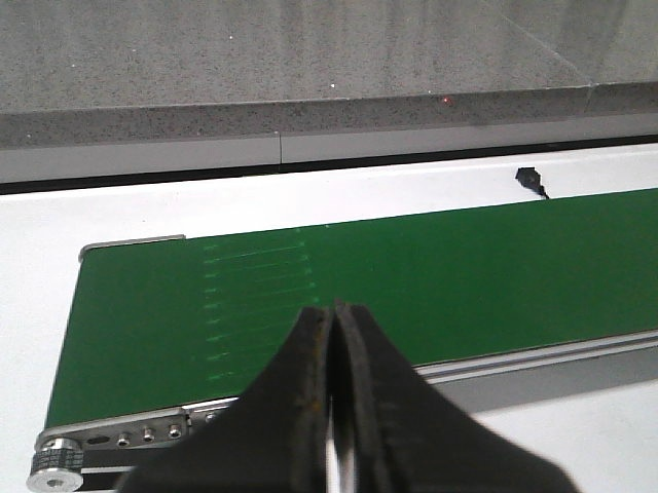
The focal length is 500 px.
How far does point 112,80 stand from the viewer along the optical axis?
55.9 cm

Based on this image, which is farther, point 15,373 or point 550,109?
point 550,109

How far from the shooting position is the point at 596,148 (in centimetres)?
68.0

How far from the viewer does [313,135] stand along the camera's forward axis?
595 mm

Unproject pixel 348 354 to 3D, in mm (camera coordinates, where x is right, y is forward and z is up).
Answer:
(4, 98, -25)

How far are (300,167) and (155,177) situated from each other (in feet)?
0.558

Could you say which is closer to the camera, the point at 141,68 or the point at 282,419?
the point at 282,419

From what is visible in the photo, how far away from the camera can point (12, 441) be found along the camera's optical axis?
1.145ft

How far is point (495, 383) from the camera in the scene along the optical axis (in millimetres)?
397

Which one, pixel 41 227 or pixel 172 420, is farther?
pixel 41 227

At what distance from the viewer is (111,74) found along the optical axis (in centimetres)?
57.2

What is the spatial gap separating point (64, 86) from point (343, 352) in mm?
552

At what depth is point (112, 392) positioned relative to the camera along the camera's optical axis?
306mm

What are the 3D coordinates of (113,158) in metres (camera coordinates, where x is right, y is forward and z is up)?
(-0.239, 0.560, 0.072)

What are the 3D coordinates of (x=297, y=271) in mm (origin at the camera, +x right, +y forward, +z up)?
(-25, 388, -37)

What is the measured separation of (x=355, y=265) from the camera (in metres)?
0.396

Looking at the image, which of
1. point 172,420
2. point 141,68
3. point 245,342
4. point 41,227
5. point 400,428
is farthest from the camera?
point 141,68

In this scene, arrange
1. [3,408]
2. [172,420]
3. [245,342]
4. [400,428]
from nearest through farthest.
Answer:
[400,428] → [172,420] → [245,342] → [3,408]

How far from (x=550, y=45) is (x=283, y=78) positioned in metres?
0.380

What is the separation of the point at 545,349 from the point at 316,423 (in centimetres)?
31.2

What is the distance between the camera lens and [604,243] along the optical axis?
1.386ft

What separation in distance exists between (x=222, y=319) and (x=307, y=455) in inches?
11.80

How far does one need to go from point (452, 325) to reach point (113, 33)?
22.81 inches
